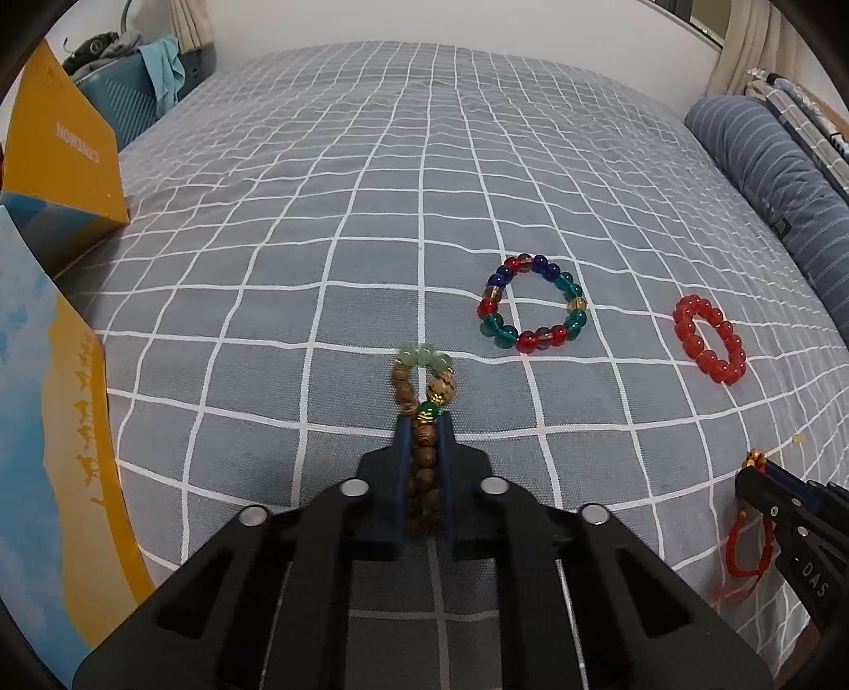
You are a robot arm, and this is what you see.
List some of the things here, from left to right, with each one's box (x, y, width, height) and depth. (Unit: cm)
- multicolored bead bracelet: [391, 343, 66, 195]; 10.0 cm
- multicolored bead bracelet: [477, 253, 110, 100]; 15.2 cm

